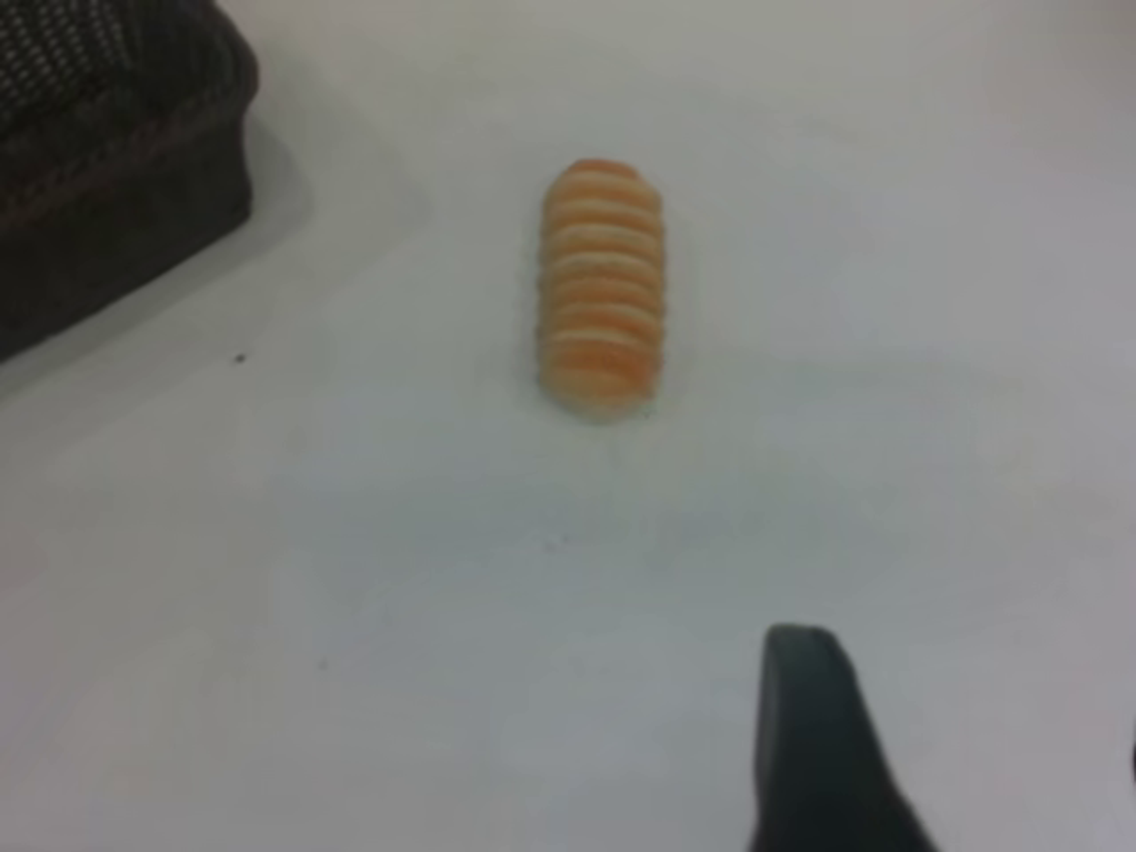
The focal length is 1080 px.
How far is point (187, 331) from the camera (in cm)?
57.2
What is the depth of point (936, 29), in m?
0.658
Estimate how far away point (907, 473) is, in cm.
51.0
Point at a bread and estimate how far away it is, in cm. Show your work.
Pixel: (606, 283)
Edge pixels: (538, 289), (664, 289)
Apparent span = 664 − 538 = 126 px
Real span ≈ 6.3 cm
Distance = focal length × real span ÷ apparent span = 1080 × 6.3 ÷ 126 = 54.0 cm
